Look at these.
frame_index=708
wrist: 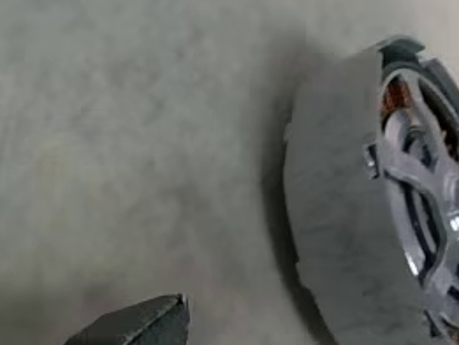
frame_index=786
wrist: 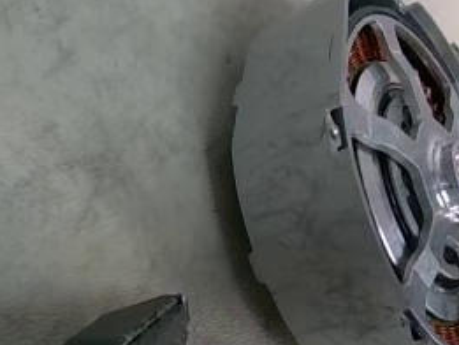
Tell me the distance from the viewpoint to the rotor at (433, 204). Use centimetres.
Its depth is about 12.4 centimeters.
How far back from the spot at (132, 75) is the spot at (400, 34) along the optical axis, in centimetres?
I'd say 3.0 centimeters.
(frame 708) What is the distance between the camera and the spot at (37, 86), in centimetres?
11.2 centimeters or so.
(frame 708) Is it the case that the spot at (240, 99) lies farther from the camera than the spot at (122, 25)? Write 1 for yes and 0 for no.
1
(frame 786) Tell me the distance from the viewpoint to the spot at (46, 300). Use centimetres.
It's roughly 8.3 centimeters from the lens.
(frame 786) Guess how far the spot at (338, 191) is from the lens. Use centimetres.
10.1 centimeters, roughly.
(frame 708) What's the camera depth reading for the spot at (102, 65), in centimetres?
Somewhere near 12.4 centimeters.
